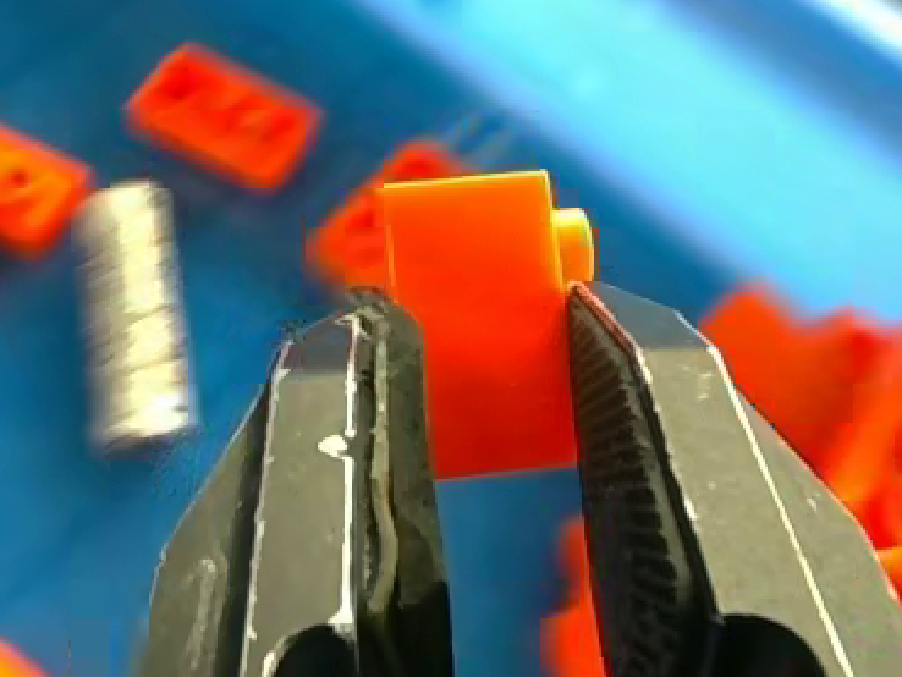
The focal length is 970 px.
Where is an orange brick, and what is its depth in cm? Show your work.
Position in the image: (477, 301)
Edges: (481, 173), (508, 473)
Apparent size = sqrt((508 - 481)^2 + (473 - 173)^2) = 301 px
Physical size: about 3.1 cm
Distance = focal length * physical size / apparent size = 970 * 3.1 / 301 = 10.0 cm
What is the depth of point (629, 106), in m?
0.183
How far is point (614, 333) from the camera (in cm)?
8.3
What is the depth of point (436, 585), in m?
0.062
